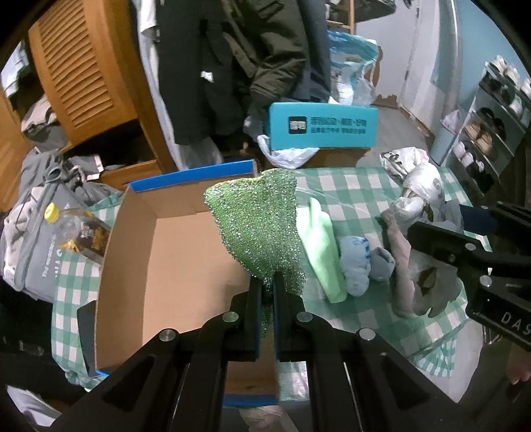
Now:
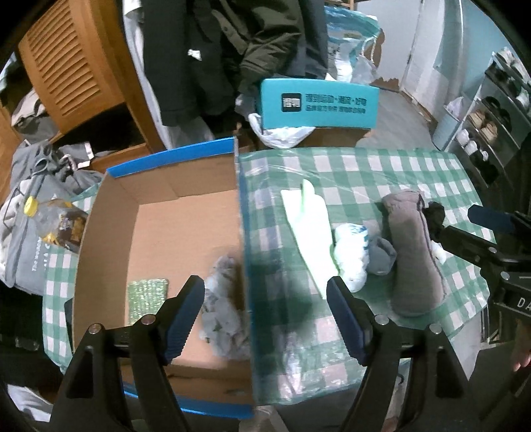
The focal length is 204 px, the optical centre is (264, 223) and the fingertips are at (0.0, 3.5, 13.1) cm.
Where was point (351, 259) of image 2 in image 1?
[354, 267]
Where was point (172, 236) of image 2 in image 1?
[189, 248]
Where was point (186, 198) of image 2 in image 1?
[203, 214]
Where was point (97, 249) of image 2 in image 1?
[119, 258]
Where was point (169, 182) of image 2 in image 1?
[188, 199]
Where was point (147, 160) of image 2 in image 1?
[169, 177]
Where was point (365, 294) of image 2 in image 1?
[368, 298]
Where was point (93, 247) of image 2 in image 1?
[116, 255]
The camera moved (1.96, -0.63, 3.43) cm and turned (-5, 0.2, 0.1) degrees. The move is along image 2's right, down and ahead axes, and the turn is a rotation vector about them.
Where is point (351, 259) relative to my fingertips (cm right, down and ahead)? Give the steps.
In image 1: (354, 267)
Lens distortion: too large to triangulate
Depth by eye ≈ 24.3 cm
Right of the camera ≈ 11.2 cm
Down from the camera ≈ 4.5 cm
From the fingertips = (right, down, depth) − fingertips = (11.2, 4.5, 24.3) − (0.0, 3.5, 13.1) = (11.2, 1.0, 11.2) cm
Would closing now pinch that exact spot? no
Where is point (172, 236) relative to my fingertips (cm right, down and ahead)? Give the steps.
In image 1: (189, 248)
Lens distortion: too large to triangulate
Depth by eye ≈ 31.1 cm
Right of the camera ≈ -15.2 cm
Down from the camera ≈ 2.1 cm
From the fingertips = (right, down, depth) − fingertips = (-15.2, 2.1, 31.1) − (0.0, 3.5, 13.1) = (-15.2, -1.4, 18.0) cm
Would closing now pinch that exact spot? no
